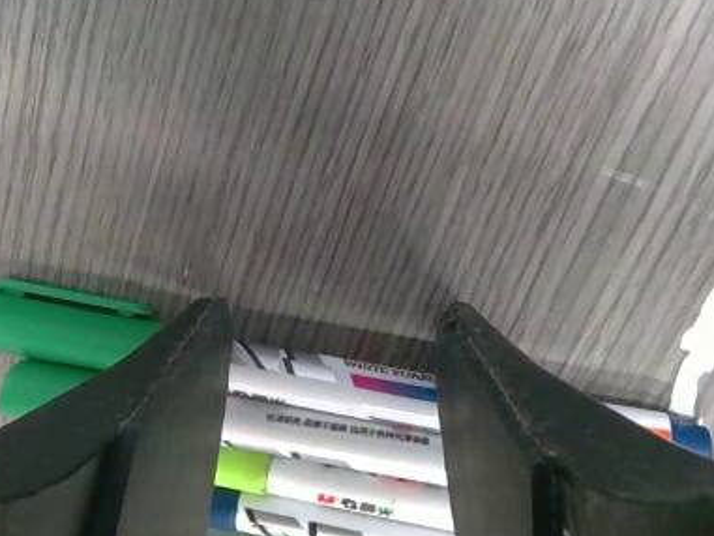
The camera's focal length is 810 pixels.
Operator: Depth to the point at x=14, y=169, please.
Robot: 6.1 inches
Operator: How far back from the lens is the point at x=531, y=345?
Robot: 5.9 inches
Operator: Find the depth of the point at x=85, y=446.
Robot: 3.2 inches
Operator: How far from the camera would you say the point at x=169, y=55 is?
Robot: 5.5 inches
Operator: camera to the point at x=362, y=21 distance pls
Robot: 5.2 inches
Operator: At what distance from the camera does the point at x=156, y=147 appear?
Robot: 5.8 inches
